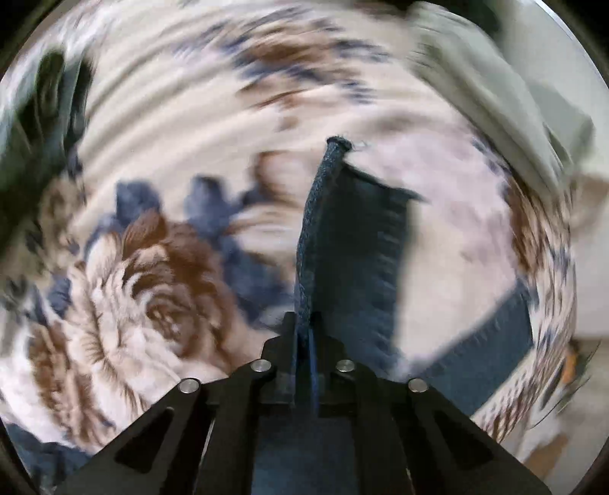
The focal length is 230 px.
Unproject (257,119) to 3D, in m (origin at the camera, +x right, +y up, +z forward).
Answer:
(-0.041, 0.121, 0.177)

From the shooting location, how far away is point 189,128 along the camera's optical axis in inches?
6.45

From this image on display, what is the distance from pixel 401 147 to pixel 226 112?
0.583 feet

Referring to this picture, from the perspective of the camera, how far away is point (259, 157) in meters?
0.173

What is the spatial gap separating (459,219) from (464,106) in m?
0.195

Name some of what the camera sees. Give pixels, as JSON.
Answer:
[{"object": "pale green folded garment", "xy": [506, 96]}]

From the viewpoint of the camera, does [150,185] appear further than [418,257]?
No

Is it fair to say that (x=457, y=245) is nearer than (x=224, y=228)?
No

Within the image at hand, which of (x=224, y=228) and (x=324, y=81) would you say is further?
(x=324, y=81)

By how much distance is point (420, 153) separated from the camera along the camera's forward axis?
217mm

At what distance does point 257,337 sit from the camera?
0.153m

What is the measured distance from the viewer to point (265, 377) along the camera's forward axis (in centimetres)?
7.1

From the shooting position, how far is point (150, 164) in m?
0.154

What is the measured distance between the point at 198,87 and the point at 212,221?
14.9 centimetres

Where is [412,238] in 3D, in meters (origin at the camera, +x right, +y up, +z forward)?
(0.097, 0.017, 0.193)

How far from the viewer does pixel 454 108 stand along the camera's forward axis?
0.245 m

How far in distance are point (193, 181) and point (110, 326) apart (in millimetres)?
133

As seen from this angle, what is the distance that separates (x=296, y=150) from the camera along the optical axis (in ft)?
0.590
